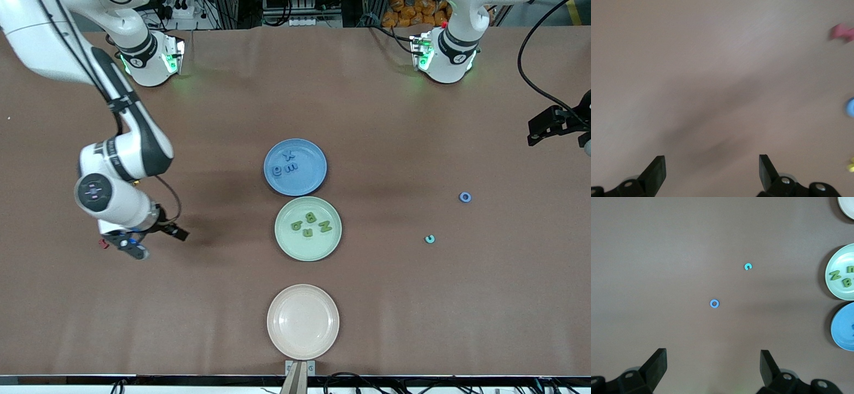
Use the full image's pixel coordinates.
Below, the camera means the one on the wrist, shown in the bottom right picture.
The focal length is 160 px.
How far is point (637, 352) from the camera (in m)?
0.648
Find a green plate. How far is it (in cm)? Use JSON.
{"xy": [846, 258], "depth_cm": 55.7}
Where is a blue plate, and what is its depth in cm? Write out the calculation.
Location: (841, 332)
Edges: (842, 307), (842, 348)
Apparent span = 348 - 307 = 41 px
Real span ~ 15.9 cm
Depth = focal length * real span / apparent span = 160 * 15.9 / 41 = 62.0 cm
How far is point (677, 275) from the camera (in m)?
0.587
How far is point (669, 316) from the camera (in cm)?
61.7
